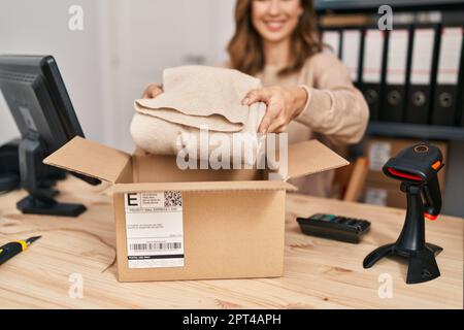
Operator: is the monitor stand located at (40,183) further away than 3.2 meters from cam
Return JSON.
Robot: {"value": false}
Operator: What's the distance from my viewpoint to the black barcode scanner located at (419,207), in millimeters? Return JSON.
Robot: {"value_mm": 1194}
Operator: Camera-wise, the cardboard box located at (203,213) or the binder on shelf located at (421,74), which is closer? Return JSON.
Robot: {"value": "cardboard box"}
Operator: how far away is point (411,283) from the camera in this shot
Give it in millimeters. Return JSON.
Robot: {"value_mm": 1146}
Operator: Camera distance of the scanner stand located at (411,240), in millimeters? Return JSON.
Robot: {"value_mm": 1206}
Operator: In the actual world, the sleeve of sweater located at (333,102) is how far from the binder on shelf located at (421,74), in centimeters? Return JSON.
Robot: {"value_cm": 61.9}
